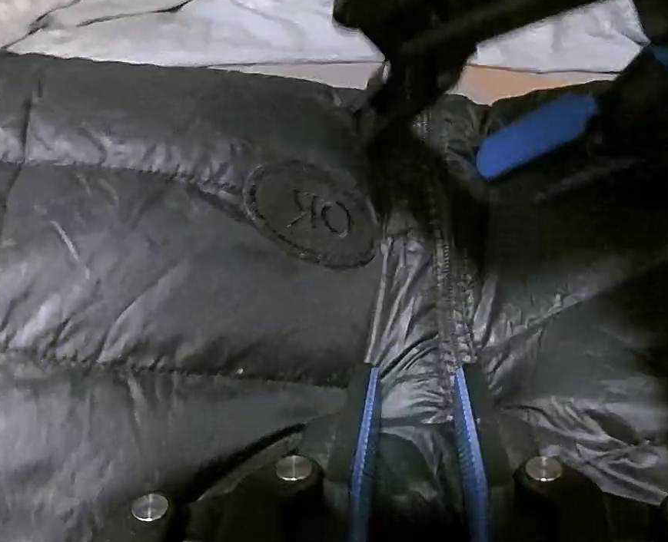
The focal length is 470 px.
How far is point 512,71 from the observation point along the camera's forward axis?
1.235ft

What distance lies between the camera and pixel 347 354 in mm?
120

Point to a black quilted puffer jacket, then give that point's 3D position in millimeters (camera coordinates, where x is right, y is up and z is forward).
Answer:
[90,283], at (-53, -3, 93)

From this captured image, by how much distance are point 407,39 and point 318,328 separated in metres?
0.073

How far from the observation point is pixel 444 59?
0.342 ft

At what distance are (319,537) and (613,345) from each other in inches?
3.54

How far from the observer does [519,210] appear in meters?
0.138

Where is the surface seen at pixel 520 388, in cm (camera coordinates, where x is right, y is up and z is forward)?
(4.8, -3.1, 11.5)

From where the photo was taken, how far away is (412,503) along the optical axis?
0.103m

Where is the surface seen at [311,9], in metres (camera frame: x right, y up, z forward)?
(-0.027, 0.229, 0.372)

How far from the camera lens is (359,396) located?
0.333 ft

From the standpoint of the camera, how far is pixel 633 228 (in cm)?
11.2

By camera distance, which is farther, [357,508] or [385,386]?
[385,386]

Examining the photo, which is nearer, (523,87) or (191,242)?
(191,242)

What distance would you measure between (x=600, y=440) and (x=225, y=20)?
1.413 ft

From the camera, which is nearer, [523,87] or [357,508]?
[357,508]

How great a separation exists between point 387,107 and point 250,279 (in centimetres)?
6.1

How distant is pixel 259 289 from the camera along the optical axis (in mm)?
113
